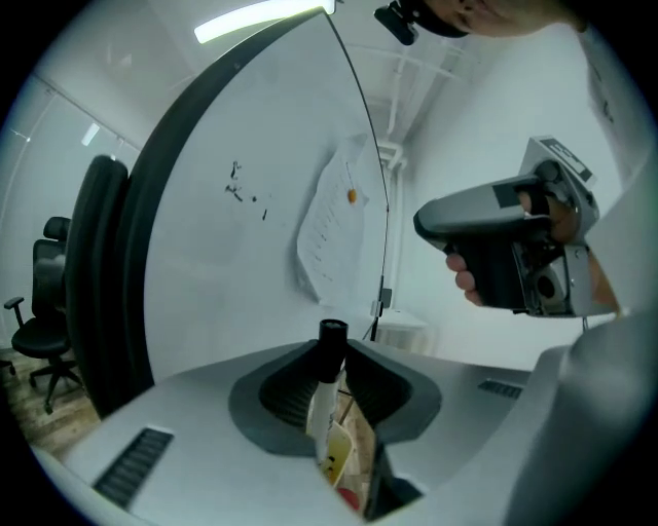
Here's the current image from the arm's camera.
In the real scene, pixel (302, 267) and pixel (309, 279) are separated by 2 centimetres, point to point.
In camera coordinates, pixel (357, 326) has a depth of 50 centimetres.
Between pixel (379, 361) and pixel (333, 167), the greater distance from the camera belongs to pixel (333, 167).
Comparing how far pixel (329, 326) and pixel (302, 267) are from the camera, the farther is pixel (302, 267).
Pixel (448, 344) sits 105 centimetres from the camera.
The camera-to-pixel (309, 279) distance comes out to 17 centimetres.
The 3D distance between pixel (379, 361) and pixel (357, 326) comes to 47 centimetres.
